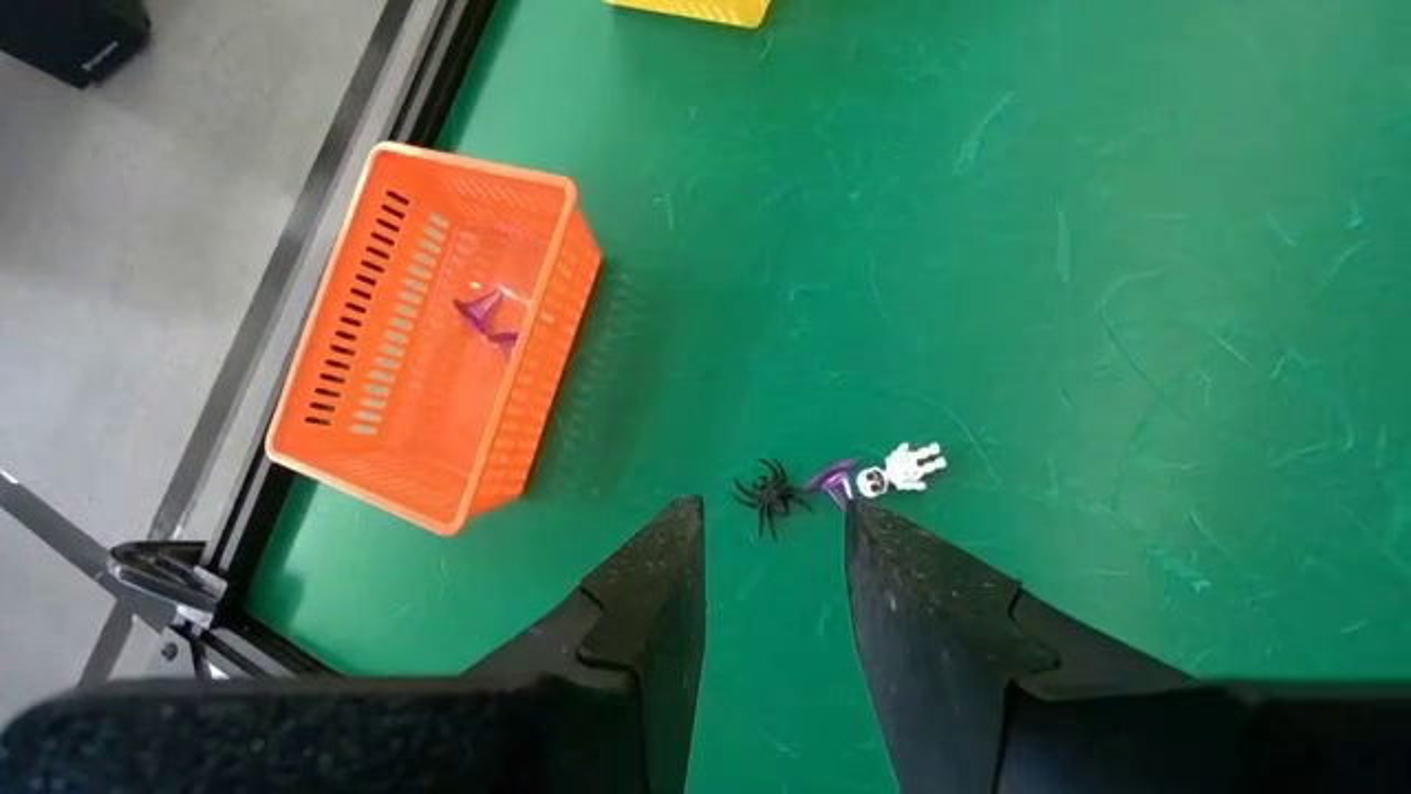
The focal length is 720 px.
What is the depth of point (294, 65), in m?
1.651
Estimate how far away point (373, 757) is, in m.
0.036
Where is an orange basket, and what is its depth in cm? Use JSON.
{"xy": [464, 265], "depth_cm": 36.3}
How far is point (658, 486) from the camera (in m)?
0.319
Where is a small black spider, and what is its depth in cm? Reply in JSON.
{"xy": [772, 495], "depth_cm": 30.2}
